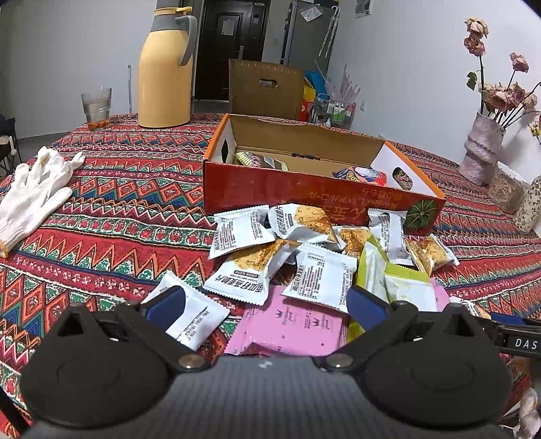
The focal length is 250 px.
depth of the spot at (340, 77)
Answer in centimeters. 220.3cm.
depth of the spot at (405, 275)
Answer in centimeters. 20.5cm.
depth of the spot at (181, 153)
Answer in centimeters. 42.1cm.
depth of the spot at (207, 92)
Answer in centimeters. 422.5cm.
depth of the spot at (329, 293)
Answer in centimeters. 18.5cm.
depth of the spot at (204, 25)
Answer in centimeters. 341.5cm.
